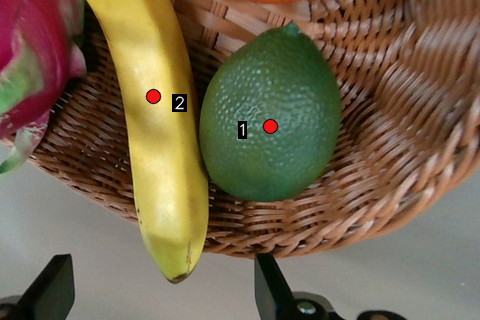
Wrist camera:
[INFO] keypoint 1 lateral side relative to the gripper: Right.
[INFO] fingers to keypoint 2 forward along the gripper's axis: 23 mm.
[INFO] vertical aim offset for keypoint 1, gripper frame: 64 mm up.
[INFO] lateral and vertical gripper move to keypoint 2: 6 mm to the left / 76 mm up.
